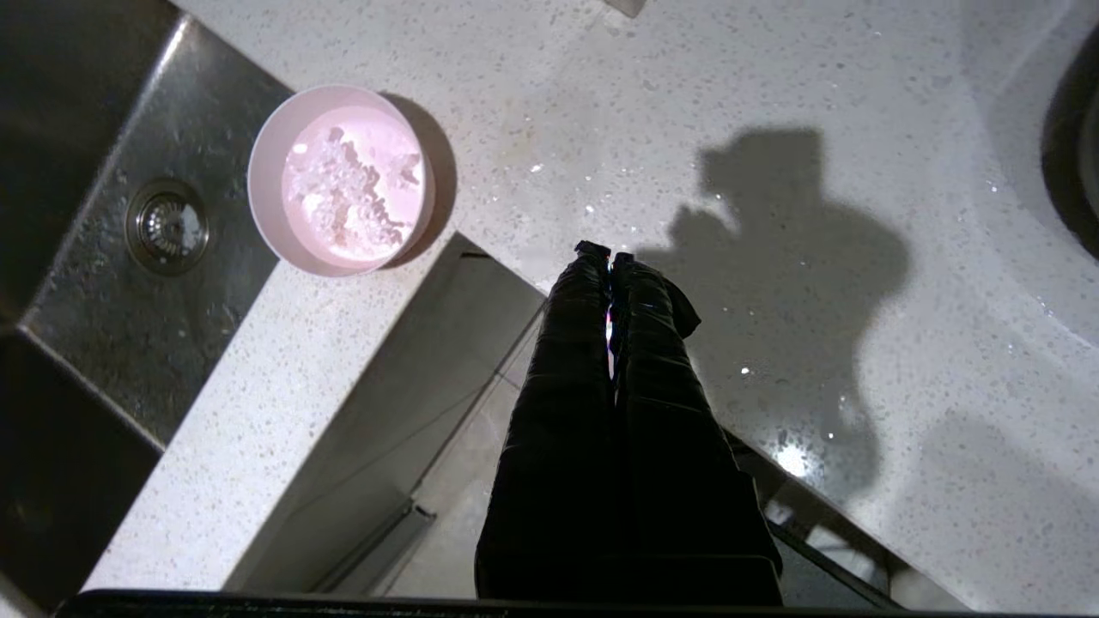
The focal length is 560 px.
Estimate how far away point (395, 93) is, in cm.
37.8
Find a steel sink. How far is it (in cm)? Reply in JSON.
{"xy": [147, 257], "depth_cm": 68.2}
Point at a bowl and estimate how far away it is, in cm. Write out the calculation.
Pixel: (341, 180)
Edge pixels: (293, 94), (380, 267)
Size in the image = sqrt((380 - 293)^2 + (267 - 94)^2) = 194 px
Physical size ≈ 11.8 cm
Distance = focal length * physical size / size in the image = 560 * 11.8 / 194 = 34.1 cm
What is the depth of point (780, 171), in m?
0.33
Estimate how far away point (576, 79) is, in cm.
35.0
